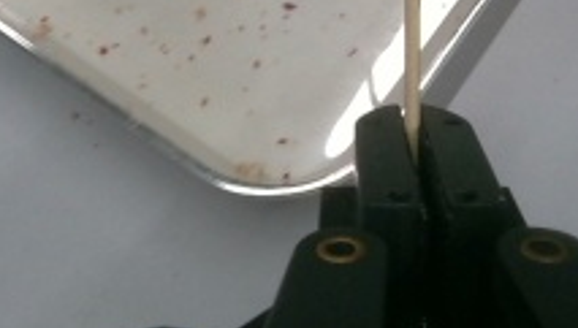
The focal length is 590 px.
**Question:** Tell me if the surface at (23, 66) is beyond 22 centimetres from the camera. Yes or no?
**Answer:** no

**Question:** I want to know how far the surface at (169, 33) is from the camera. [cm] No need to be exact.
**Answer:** 16 centimetres

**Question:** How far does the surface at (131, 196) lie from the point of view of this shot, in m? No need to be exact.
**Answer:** 0.15 metres

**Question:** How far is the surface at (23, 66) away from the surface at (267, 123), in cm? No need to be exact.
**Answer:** 7 centimetres

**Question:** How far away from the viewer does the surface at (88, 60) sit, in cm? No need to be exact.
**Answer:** 16 centimetres

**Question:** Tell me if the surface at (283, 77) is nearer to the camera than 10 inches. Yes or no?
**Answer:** yes

